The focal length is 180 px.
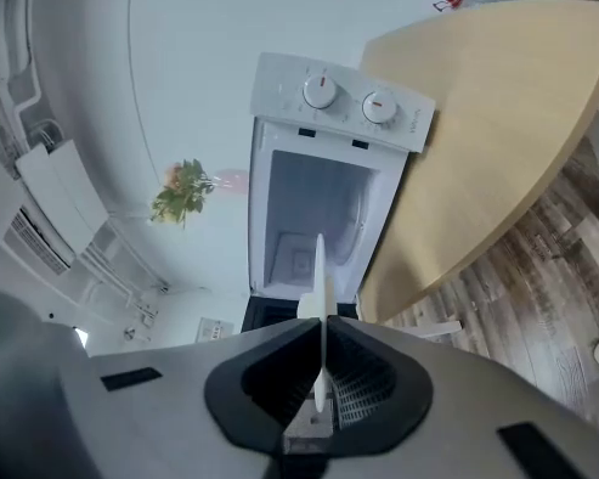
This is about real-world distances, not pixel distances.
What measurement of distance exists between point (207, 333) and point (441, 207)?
11.061 feet

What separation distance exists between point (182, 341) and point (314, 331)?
3457 millimetres

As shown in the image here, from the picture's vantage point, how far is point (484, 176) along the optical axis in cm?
11.7

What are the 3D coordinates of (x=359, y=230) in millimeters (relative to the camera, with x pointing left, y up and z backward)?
(-110, 16, -327)

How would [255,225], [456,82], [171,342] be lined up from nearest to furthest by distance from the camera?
[456,82] → [255,225] → [171,342]

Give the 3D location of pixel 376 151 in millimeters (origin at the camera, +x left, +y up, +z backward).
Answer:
(-106, 125, -227)

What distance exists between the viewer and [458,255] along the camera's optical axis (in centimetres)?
14.9

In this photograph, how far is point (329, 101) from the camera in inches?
6.79

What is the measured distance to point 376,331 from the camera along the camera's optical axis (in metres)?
0.084

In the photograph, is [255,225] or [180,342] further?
[180,342]

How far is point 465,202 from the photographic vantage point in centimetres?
14.1

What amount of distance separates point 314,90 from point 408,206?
0.204m

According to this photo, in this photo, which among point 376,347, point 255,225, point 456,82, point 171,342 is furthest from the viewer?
point 171,342

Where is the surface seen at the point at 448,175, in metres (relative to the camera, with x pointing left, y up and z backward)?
(-0.173, 0.074, -0.164)

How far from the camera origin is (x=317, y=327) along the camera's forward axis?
99 millimetres

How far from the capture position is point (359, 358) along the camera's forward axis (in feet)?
0.241

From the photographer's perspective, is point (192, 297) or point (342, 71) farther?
point (192, 297)

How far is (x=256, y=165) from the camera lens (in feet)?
0.826

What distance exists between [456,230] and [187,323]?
3547 mm

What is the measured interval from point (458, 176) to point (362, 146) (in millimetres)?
133

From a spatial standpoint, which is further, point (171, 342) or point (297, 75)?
point (171, 342)

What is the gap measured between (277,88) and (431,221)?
246 mm

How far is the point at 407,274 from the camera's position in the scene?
9.18 inches
